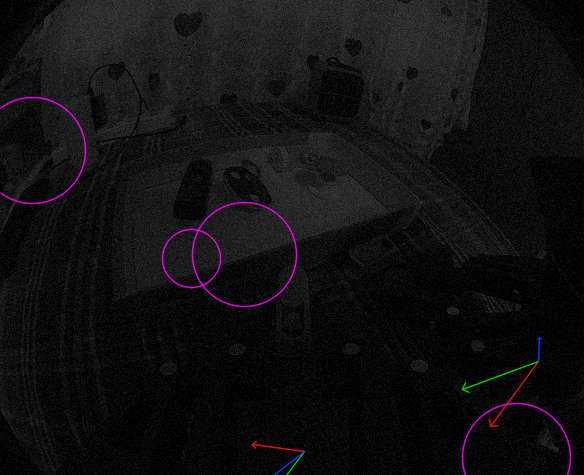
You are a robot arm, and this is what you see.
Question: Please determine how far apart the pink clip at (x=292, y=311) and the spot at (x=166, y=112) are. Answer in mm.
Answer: 388 mm

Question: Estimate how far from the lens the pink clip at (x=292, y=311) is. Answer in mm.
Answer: 110 mm

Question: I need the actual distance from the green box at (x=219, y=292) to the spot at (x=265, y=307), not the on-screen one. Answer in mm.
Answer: 30 mm

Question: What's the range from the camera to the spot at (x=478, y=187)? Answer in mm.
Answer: 728 mm

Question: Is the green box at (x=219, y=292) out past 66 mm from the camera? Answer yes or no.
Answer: yes

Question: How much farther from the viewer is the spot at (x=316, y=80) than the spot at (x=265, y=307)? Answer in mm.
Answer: 232 mm

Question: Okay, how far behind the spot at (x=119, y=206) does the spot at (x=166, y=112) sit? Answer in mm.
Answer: 165 mm

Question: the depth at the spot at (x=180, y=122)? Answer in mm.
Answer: 319 mm

